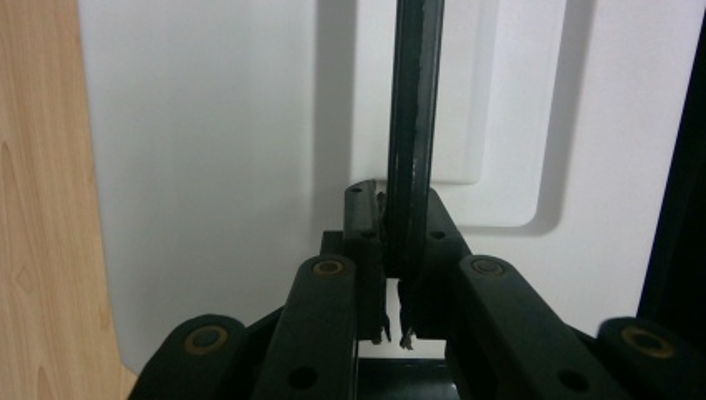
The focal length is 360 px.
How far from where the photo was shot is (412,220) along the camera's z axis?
0.267 ft

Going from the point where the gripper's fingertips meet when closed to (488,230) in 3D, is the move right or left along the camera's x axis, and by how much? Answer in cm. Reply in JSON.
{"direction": "right", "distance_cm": 5.2}

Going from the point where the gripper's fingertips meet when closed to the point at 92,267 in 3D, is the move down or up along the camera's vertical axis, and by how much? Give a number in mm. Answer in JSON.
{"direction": "down", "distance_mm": 44}

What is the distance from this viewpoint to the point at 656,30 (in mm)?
139

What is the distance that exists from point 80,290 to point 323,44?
0.272m

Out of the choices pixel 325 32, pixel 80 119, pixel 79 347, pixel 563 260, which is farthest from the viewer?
pixel 79 347

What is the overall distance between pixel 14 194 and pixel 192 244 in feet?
0.647

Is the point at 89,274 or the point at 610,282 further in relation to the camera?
the point at 89,274

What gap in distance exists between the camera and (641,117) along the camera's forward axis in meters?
0.150

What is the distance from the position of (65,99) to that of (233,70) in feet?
0.596

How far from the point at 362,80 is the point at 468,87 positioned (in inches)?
1.74

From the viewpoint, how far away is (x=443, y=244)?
0.264 ft

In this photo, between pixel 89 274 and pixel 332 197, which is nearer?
pixel 332 197

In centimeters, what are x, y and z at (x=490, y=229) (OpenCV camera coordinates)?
(6.3, 1.3, 16.5)

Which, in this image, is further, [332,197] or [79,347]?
[79,347]

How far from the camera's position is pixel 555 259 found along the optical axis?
0.544ft

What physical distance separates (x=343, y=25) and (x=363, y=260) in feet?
0.339

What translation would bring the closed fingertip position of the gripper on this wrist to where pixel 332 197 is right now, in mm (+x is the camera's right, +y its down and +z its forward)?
(-19, -9, 48)

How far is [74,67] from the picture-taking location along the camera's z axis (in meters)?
0.247

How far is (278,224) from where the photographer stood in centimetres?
16.5

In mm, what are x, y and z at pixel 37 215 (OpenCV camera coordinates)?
(-233, 11, 265)

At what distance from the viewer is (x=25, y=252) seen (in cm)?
27.0

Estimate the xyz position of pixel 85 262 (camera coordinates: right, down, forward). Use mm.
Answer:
(-203, 47, 272)

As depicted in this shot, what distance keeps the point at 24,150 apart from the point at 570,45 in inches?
13.46

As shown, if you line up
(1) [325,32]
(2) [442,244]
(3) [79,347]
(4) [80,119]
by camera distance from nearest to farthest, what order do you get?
(2) [442,244] → (1) [325,32] → (4) [80,119] → (3) [79,347]

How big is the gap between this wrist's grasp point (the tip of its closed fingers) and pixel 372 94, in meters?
0.063

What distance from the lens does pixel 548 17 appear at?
141 mm
